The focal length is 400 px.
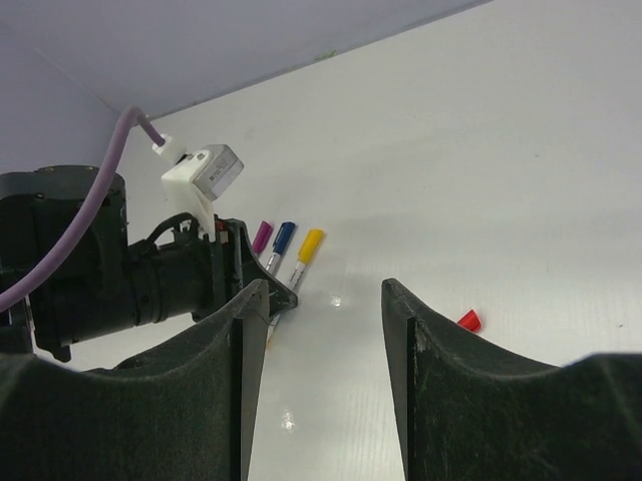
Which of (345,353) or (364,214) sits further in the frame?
(364,214)

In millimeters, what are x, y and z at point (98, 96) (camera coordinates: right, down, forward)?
(-474, -309, 806)

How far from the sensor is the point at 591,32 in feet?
1.279

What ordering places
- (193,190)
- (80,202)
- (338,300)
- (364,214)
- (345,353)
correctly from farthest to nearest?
(364,214)
(338,300)
(345,353)
(193,190)
(80,202)

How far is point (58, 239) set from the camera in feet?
0.707

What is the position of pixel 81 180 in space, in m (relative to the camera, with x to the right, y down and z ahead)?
(-0.149, -0.039, 0.236)

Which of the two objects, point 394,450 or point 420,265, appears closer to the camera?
point 394,450

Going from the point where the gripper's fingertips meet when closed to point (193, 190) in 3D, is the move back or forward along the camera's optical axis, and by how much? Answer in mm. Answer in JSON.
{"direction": "forward", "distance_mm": 134}

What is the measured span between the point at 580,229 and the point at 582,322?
7.6cm

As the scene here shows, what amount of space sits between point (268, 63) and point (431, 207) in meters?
0.445

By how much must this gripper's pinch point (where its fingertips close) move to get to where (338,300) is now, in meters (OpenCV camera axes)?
(0.012, 0.038, 0.241)

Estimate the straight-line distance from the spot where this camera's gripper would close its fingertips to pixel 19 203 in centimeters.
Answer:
18.2

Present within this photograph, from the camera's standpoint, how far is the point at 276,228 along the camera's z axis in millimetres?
480

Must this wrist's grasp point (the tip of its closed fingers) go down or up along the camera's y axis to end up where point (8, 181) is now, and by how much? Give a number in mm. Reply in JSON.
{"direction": "up", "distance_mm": 51}

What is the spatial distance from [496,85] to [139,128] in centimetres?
69.4

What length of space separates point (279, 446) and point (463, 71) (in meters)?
0.441

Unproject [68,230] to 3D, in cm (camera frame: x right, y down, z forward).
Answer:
(-14.1, -0.8, 21.3)

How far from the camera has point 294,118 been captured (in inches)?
22.38

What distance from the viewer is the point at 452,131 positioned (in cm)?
41.7

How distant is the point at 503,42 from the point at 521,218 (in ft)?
0.769

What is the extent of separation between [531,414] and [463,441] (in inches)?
0.84

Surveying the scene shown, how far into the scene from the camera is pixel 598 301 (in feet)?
0.926

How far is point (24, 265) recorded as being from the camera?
0.725ft

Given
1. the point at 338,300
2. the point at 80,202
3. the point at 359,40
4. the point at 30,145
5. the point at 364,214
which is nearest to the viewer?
the point at 80,202

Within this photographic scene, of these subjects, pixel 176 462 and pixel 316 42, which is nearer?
pixel 176 462

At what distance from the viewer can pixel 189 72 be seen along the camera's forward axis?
2.345 ft

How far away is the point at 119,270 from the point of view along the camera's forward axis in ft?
0.846
